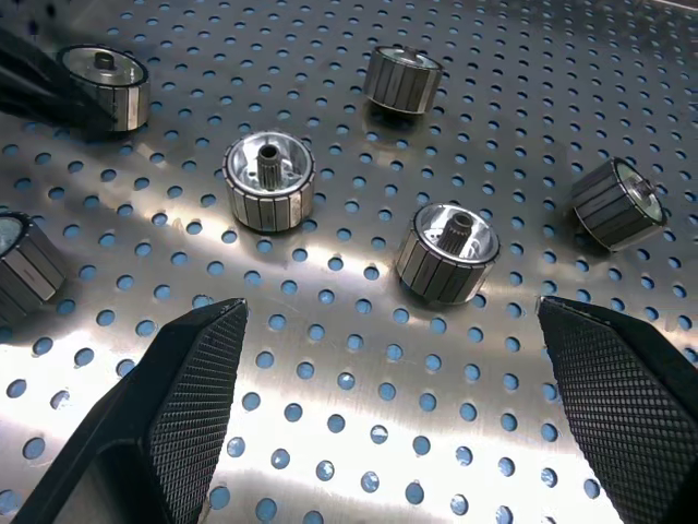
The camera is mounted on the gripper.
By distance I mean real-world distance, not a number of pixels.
distance from the spot at pixel (x=226, y=360) to the spot at pixel (x=341, y=135)? No need to be exact.

Approx. 0.16 meters

What's the depth to the spot at pixel (x=284, y=289)? No need to be exact.

Approx. 0.18 meters

How much distance separates the camera from the spot at pixel (x=317, y=123)? No need to be exact.

Approx. 0.23 meters

Less than 0.05 meters from the camera: is that where the spot at pixel (x=226, y=360) is? Reply YES or NO.

NO

Let me know whether the spot at pixel (x=109, y=385) is farther from the camera than 0.1 meters. Reply YES or NO.

YES

